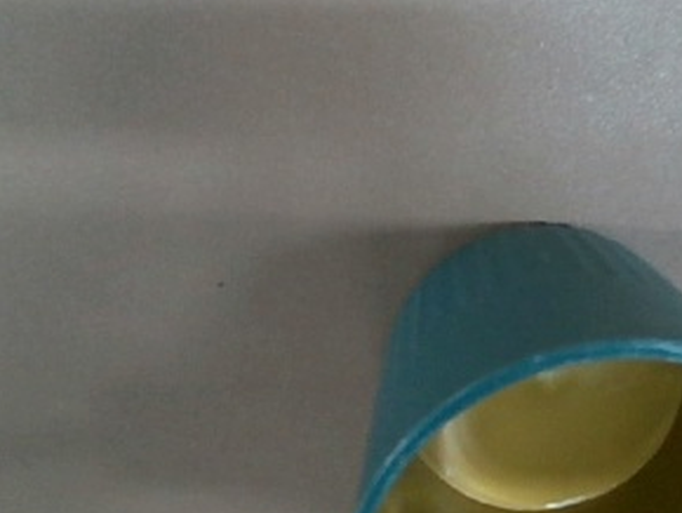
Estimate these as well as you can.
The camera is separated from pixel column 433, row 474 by 22 centimetres.
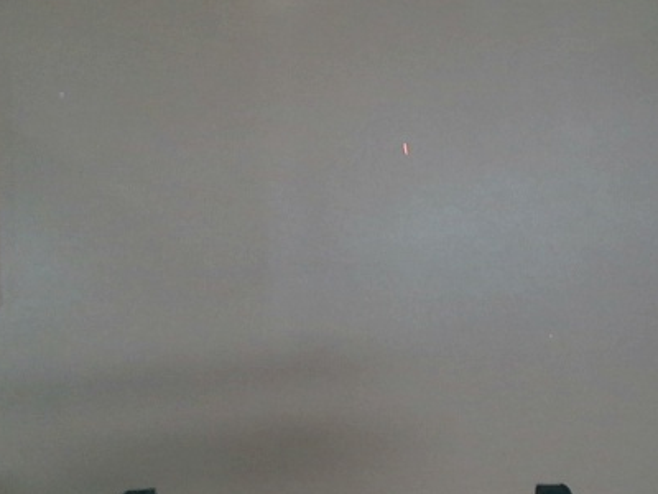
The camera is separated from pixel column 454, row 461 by 60 centimetres.
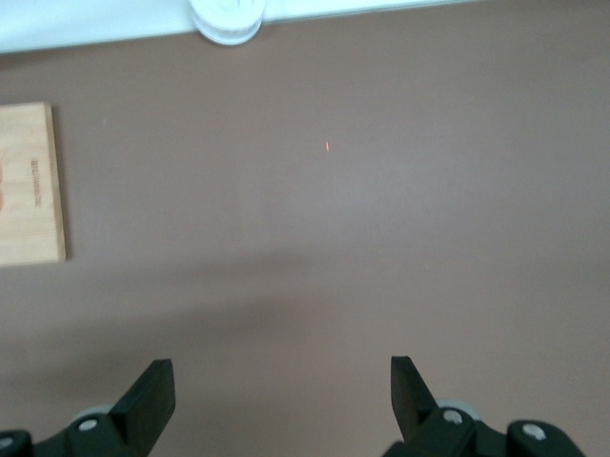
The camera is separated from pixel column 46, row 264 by 56 centimetres.
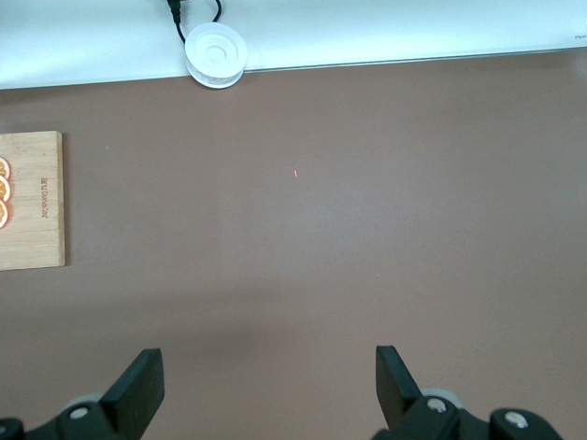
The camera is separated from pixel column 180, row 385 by 61 centimetres.
